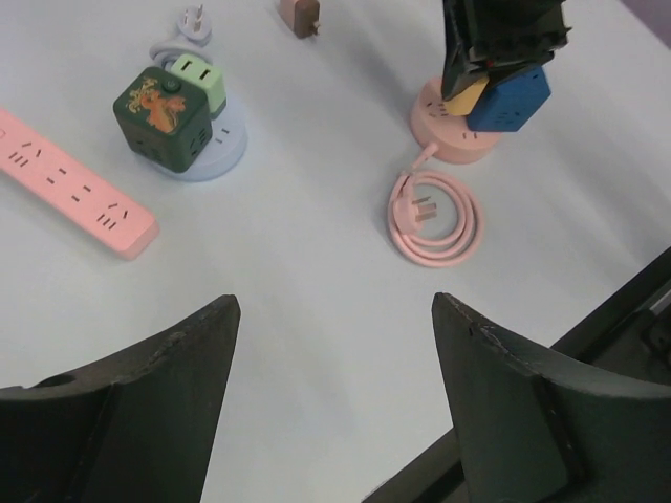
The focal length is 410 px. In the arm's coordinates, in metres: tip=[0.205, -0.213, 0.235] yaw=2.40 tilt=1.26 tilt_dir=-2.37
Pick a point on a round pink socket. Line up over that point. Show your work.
Round pink socket: at (462, 146)
Where the gripper would land: (300, 369)
Offset right in the image ≈ 0.163 m
Offset up in the image ≈ 0.226 m
Image right, in the arm's axes = (cos(yaw), sin(yaw)) = (cos(2.40), sin(2.40)) = (-0.737, 0.675)
Image up, in the arm's axes = (-sin(yaw), cos(yaw)) = (-0.675, -0.737)
Move = offset right * image right + offset up * image up = 0.163 * (-0.737, 0.675) + 0.226 * (-0.675, -0.737) = (-0.273, -0.057) m
Goal = tip + move = (0.205, -0.213) + (-0.273, -0.057) = (-0.068, -0.270) m
Length of the move = sqrt((-0.273)^2 + (-0.057)^2) = 0.279 m
Lined up before the move (within 0.02 m)? 0.279 >= 0.02, so no
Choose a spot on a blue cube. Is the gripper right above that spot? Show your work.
Blue cube: at (504, 109)
Where the gripper would land: (300, 369)
Offset right in the image ≈ 0.192 m
Offset up in the image ≈ 0.242 m
Image right, in the arm's axes = (cos(yaw), sin(yaw)) = (cos(2.40), sin(2.40)) = (-0.737, 0.675)
Image up, in the arm's axes = (-sin(yaw), cos(yaw)) = (-0.675, -0.737)
Move = offset right * image right + offset up * image up = 0.192 * (-0.737, 0.675) + 0.242 * (-0.675, -0.737) = (-0.305, -0.049) m
Goal = tip + move = (0.205, -0.213) + (-0.305, -0.049) = (-0.100, -0.262) m
Length of the move = sqrt((-0.305)^2 + (-0.049)^2) = 0.309 m
Lined up (within 0.02 m)? 0.309 >= 0.02, so no
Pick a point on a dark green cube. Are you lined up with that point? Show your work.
Dark green cube: at (161, 112)
Where the gripper would land: (300, 369)
Offset right in the image ≈ -0.118 m
Offset up in the image ≈ 0.184 m
Image right, in the arm's axes = (cos(yaw), sin(yaw)) = (cos(2.40), sin(2.40)) = (-0.737, 0.675)
Image up, in the arm's axes = (-sin(yaw), cos(yaw)) = (-0.675, -0.737)
Move = offset right * image right + offset up * image up = -0.118 * (-0.737, 0.675) + 0.184 * (-0.675, -0.737) = (-0.037, -0.215) m
Goal = tip + move = (0.205, -0.213) + (-0.037, -0.215) = (0.168, -0.428) m
Length of the move = sqrt((-0.037)^2 + (-0.215)^2) = 0.218 m
Lined up (within 0.02 m)? 0.218 >= 0.02, so no
